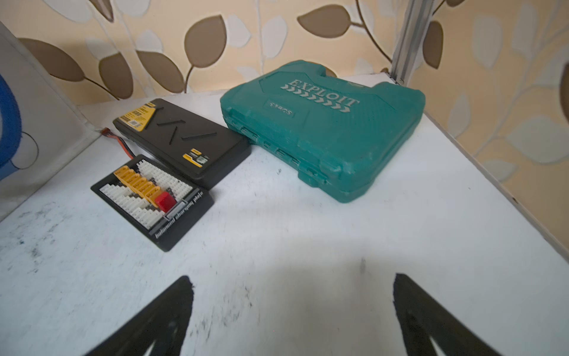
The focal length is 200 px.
Q: Report the horizontal and vertical correction that brings the gripper in line with the black flat box @ (184, 139). A rough figure will do. Reply in plain English.
A: The offset is 15 cm left and 0 cm up.
Q: Report the horizontal and vertical correction that brings the gripper in line with the green tool case @ (322, 122). A rough figure will do. Reply in plain English.
A: The offset is 4 cm right and 3 cm up.
Q: How much do the fingers need to go left or right to get in line with the black charging plate @ (151, 199)? A rough figure will do. Reply in plain English.
A: Approximately 15 cm left.
Q: How far is the black charging plate @ (151, 199) beyond where the jaws currently end, along the gripper axis? A rough figure will do. Reply in plain English.
A: The black charging plate @ (151, 199) is 11 cm ahead.
Q: How far forward of the tool tip is the black flat box @ (184, 139), along the tool axis? A rough figure will do. Reply in plain English.
A: It's 21 cm.
Q: How much approach distance remains between the fingertips and the green tool case @ (322, 122)? A rough figure will do. Reply in plain English.
A: 17 cm from the fingertips.
